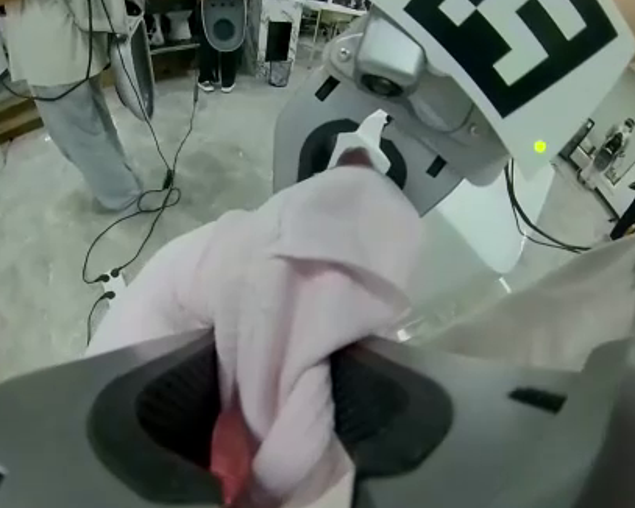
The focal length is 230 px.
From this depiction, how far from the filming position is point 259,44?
5.702 ft

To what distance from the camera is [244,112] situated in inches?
63.52

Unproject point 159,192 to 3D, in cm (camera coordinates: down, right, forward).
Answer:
(-31.8, -85.0, 106.7)

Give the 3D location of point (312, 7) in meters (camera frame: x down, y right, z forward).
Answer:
(-2.894, 0.090, 1.909)

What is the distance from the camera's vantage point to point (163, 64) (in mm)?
1622

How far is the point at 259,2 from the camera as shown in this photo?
139.6cm

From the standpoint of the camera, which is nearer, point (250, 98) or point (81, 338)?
point (81, 338)

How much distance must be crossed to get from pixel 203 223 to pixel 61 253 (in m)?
0.763

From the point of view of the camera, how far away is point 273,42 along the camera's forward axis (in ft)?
5.965

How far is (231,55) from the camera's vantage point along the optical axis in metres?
1.513

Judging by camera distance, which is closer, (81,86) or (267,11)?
(81,86)

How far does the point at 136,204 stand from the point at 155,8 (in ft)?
5.746

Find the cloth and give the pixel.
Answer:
(300,287)

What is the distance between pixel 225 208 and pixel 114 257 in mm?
600

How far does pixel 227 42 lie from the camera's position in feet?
4.027

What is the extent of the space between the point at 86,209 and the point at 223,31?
157.6 cm

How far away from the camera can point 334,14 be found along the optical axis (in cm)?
205.6

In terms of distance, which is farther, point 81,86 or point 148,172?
point 148,172
